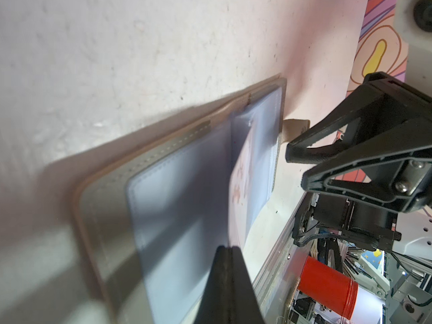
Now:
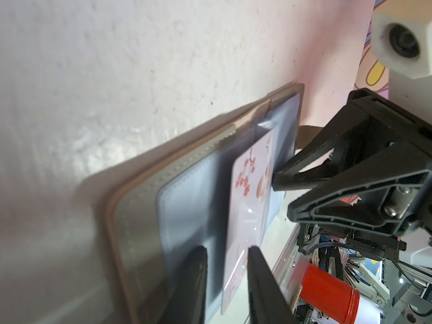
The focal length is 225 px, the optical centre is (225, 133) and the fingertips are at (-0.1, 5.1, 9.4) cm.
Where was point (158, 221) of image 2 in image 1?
[129, 210]
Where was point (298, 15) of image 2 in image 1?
[277, 10]
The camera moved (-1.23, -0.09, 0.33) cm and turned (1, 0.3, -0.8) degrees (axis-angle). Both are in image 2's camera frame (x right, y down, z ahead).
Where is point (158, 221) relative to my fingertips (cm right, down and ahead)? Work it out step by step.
Same point in image 1: (129, 210)
Lens distortion: small
With the camera's turn undone = (129, 210) rotated by (-1, -0.3, 0.8) degrees = (126, 213)
Disparity in x = 126 − 158 = -32 px
Pixels from centre = 126 − 225 = -99 px
Depth = (focal length × move right − pixels from centre × move ahead) ÷ disparity = (225 × (-1.23) − (-99) × 0.33) ÷ (-32) = (-276.75 − (-32.67)) ÷ (-32) = -244.08 ÷ (-32) = 7.6 cm
Right of the camera ≈ -2.3 cm
Down from the camera ≈ 2.8 cm
From the fingertips = (right, down, depth) − fingertips = (-2.3, 2.8, 7.6) − (-0.1, 5.1, 9.4) = (-2.2, -2.3, -1.8) cm
Would closing now pinch that exact spot? no
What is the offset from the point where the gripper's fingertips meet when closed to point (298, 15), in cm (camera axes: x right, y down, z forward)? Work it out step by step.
Same point in image 1: (277, 10)
Lens distortion: small
With the camera's turn undone = (277, 10) rotated by (-1, -0.3, 0.8) degrees = (277, 16)
Disparity in x = 277 − 298 = -21 px
Pixels from centre = 277 − 225 = 52 px
Depth = (focal length × move right − pixels from centre × move ahead) ÷ disparity = (225 × (-1.23) − 52 × 0.33) ÷ (-21) = (-276.75 − 17.16) ÷ (-21) = -293.91 ÷ (-21) = 14.0 cm
Right of the camera ≈ 4.6 cm
Down from the camera ≈ -6.9 cm
From the fingertips = (right, down, depth) − fingertips = (4.6, -6.9, 14.0) − (-0.1, 5.1, 9.4) = (4.7, -12.0, 4.6) cm
Would closing now pinch that exact spot? no
